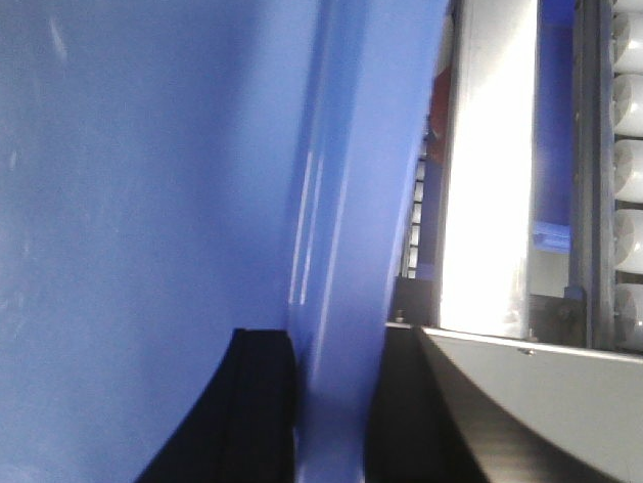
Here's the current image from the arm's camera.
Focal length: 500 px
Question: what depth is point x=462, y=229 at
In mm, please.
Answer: 222mm

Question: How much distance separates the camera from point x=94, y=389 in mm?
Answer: 177mm

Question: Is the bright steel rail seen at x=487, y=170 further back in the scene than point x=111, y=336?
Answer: yes

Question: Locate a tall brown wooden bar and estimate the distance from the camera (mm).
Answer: I don't see any tall brown wooden bar in this image.

